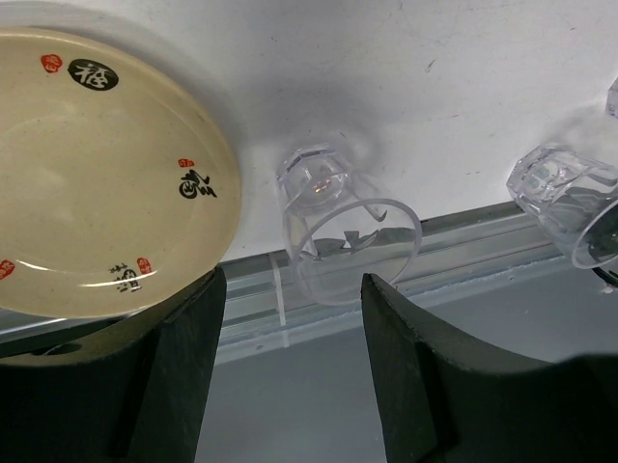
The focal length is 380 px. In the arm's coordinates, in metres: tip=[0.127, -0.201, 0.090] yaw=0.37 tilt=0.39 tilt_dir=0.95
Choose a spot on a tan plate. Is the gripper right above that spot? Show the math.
Tan plate: pixel (121, 182)
Where the gripper would land: (249, 176)
Gap right in the picture ≈ -0.065 m
Gap up in the picture ≈ 0.010 m
Picture right, in the arm's axes = (cos(yaw), sin(yaw)) = (cos(0.37), sin(0.37)) = (0.932, 0.362)
Picture up, in the arm's axes = (-sin(yaw), cos(yaw)) = (-0.362, 0.932)
Move = gap right · picture right + gap up · picture up = -0.065 · (0.932, 0.362) + 0.010 · (-0.362, 0.932) = (-0.064, -0.014) m
Target = tip + move = (0.127, -0.201) + (-0.064, -0.014) = (0.063, -0.215) m
Distance to move = √((-0.064)² + (-0.014)²) = 0.066 m
Lined up (within 0.02 m)? 0.066 ≥ 0.02, so no
